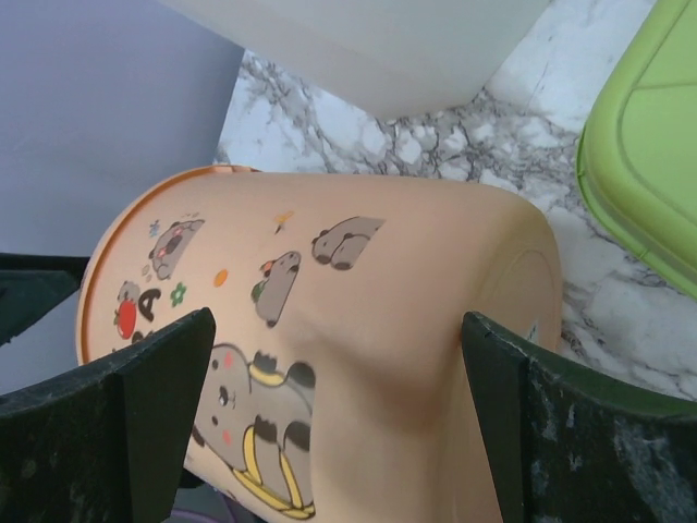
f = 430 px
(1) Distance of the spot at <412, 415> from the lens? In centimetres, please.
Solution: 14.1
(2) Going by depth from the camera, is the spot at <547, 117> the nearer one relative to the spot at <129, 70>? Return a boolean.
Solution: true
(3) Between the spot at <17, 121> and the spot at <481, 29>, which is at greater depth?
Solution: spot at <17, 121>
